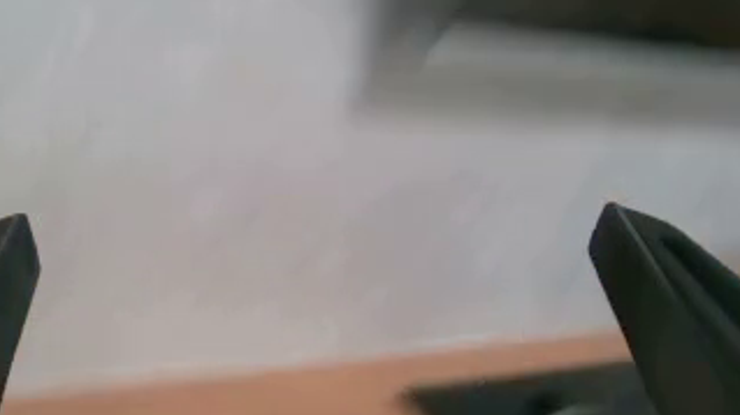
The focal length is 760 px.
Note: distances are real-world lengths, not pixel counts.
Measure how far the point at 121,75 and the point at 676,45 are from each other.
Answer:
483 mm
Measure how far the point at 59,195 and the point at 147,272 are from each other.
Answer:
124 mm
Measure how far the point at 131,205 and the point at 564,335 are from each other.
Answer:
659 mm
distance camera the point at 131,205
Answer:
687 mm
